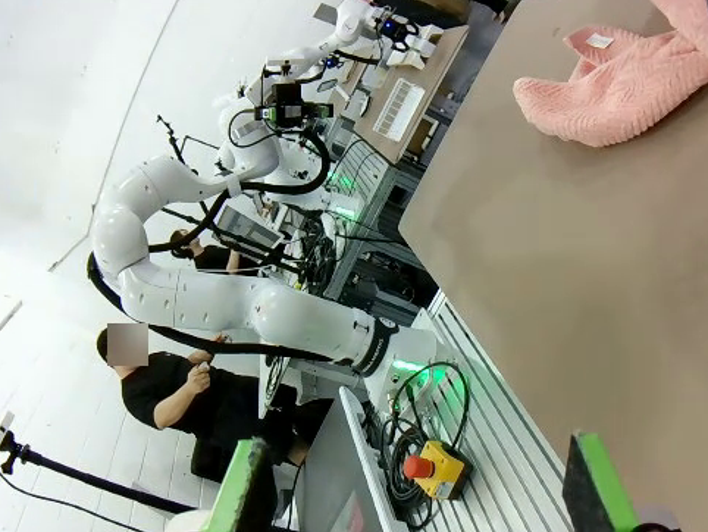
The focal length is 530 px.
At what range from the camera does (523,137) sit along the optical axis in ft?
2.67

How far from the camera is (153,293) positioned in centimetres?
93.3

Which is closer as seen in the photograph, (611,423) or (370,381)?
(611,423)

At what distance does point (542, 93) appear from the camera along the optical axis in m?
0.66

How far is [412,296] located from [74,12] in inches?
132.19

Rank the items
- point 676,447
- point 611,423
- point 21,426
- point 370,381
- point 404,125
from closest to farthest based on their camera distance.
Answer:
point 676,447 < point 611,423 < point 370,381 < point 404,125 < point 21,426

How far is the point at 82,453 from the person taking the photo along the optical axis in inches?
99.42

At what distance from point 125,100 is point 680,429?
4.21 m

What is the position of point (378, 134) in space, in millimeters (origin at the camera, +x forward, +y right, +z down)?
(2344, 103, -593)

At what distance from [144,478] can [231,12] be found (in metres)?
3.22

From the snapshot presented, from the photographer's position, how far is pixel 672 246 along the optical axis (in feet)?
1.49

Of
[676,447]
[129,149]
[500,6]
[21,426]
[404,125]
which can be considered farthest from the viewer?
[129,149]

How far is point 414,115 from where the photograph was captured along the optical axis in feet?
6.60

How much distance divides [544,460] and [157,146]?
3.93 m

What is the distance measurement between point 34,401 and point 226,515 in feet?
10.65

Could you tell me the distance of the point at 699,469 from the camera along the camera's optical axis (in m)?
0.34

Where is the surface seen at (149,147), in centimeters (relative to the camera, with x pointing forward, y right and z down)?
(393.3, -162.3, -94.5)

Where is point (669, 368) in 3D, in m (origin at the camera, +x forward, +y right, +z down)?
(0.407, 0.279, 0.088)

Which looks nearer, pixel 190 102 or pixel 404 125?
pixel 404 125

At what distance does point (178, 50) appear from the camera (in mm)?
3679

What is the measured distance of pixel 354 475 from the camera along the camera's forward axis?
3.638 feet

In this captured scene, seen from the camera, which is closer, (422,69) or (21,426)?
(422,69)

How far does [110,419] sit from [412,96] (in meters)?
2.47
